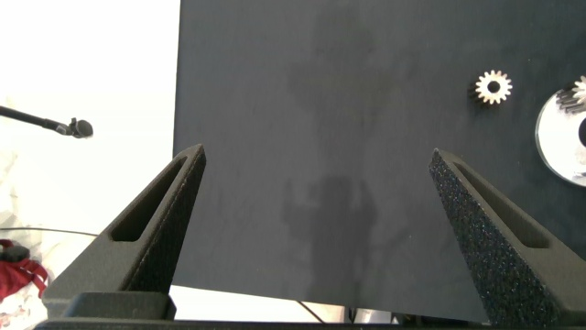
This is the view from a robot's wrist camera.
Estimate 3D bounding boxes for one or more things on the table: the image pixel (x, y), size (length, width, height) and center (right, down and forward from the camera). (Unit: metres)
small metal gear: [493, 87], [0.040, 0.039, 0.026], [0.254, -0.097, 0.382] m

